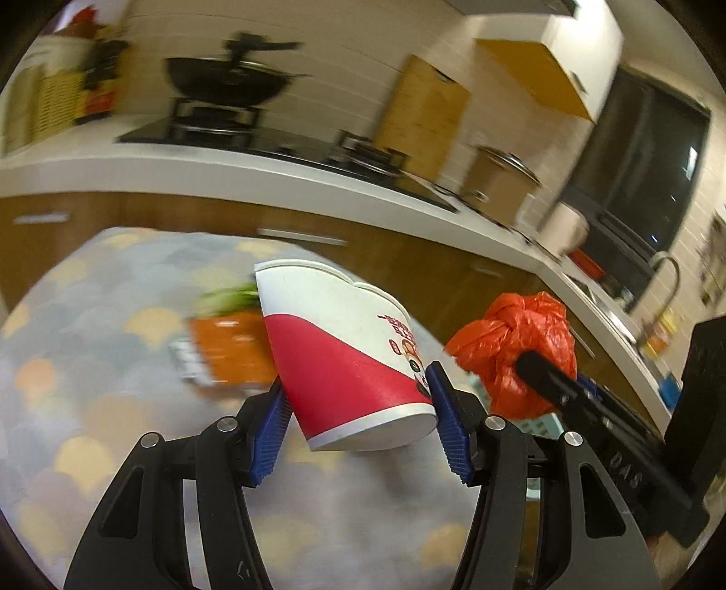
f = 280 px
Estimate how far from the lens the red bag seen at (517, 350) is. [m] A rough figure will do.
0.14 m

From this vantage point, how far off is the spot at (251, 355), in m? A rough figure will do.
0.21 m

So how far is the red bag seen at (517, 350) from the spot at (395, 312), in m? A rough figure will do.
0.08 m

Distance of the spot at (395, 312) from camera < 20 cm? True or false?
true

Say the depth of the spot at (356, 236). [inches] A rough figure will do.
18 in

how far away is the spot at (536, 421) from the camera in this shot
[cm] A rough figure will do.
45 cm

